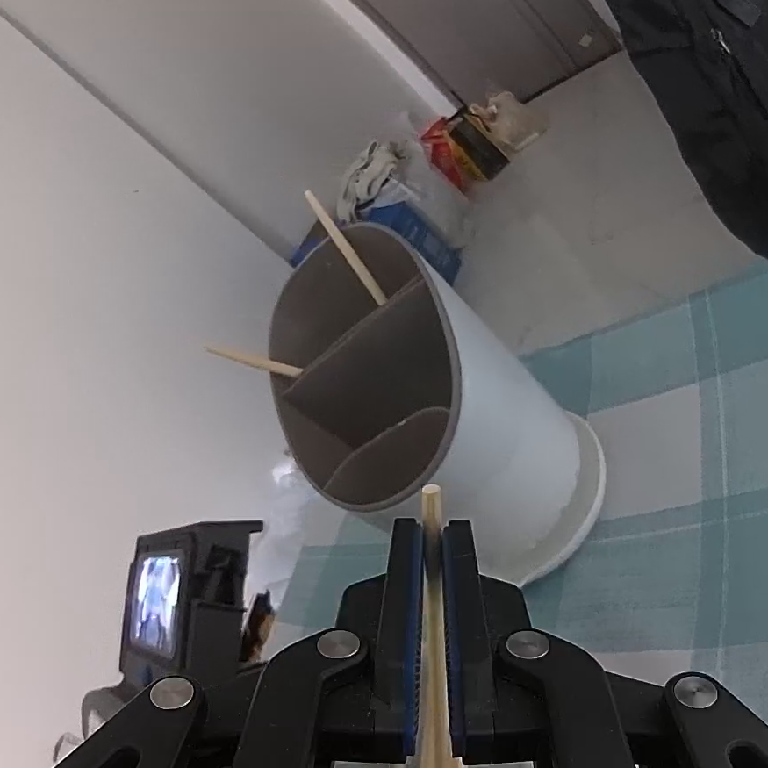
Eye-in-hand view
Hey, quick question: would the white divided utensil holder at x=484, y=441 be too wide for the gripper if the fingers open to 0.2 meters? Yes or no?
no
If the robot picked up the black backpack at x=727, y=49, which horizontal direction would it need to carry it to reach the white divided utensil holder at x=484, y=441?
left
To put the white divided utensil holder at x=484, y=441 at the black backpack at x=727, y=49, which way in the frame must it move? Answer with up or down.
up
